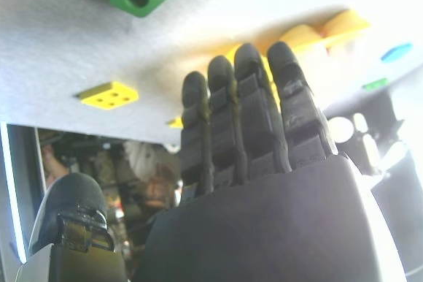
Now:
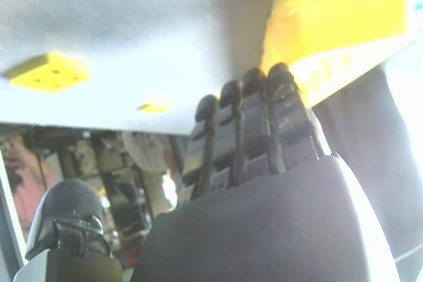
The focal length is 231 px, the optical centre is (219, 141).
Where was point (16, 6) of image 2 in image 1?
[103, 53]
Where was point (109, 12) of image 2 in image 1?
[161, 56]
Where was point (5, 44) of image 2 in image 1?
[87, 76]
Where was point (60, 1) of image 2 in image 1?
[131, 50]
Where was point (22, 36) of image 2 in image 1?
[100, 71]
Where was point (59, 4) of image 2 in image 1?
[130, 51]
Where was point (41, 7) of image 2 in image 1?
[119, 53]
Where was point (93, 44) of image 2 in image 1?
[145, 76]
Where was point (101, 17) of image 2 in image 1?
[155, 59]
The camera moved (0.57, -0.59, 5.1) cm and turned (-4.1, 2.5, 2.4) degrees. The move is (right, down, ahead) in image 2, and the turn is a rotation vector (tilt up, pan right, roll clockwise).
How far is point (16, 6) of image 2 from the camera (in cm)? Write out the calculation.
Match in image 1: (103, 53)
Lens distortion: too large to triangulate
Estimated depth ~ 11.1 cm
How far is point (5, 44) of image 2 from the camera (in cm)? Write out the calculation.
Match in image 1: (87, 76)
Lens distortion: too large to triangulate
Estimated depth ~ 13.1 cm
